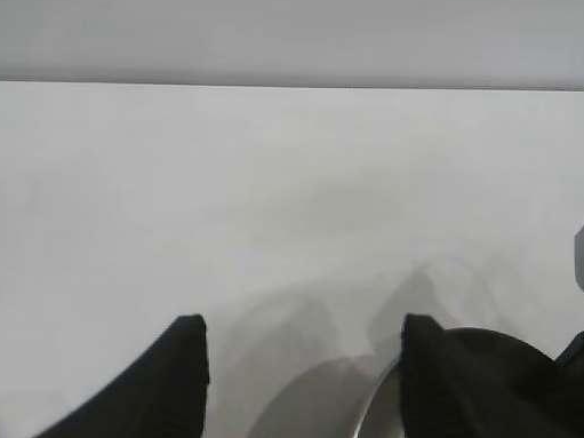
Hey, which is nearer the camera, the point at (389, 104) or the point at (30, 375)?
the point at (30, 375)
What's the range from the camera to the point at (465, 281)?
45.8 centimetres
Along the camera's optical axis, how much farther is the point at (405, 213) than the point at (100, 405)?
38.3 centimetres
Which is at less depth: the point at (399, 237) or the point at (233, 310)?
the point at (233, 310)
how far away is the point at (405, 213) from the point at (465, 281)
7.1 centimetres
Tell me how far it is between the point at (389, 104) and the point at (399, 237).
13.8 centimetres
